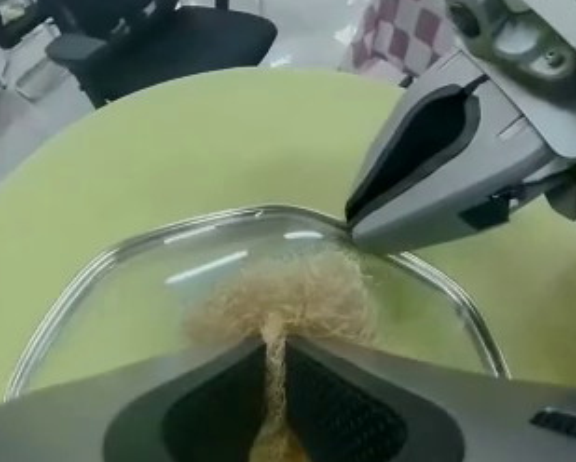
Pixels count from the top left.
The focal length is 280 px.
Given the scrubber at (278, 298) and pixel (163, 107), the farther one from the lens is pixel (163, 107).
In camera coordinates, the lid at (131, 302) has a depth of 15.6 cm.
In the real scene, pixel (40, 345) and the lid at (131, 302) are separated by 6.8 cm, point to point.
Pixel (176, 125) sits 21.1 cm from the camera.
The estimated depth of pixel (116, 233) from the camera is 17.3 cm.
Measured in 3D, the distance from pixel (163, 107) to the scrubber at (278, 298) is 20.1 cm.
